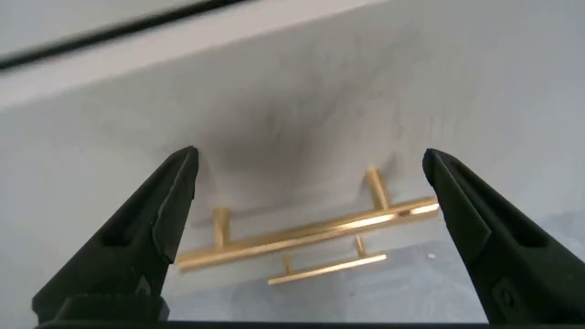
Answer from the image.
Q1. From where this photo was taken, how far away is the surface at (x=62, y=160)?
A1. Maybe 14.1 centimeters.

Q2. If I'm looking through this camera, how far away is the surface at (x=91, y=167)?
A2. Roughly 14.7 centimeters from the viewpoint.

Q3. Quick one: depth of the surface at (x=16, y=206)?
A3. About 16.0 centimeters from the camera.

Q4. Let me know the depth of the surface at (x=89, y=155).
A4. Roughly 14.1 centimeters.

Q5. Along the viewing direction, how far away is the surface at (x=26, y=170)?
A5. Depth: 14.3 centimeters.

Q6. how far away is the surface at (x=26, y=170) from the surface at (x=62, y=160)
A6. Roughly 1.9 centimeters in a straight line.

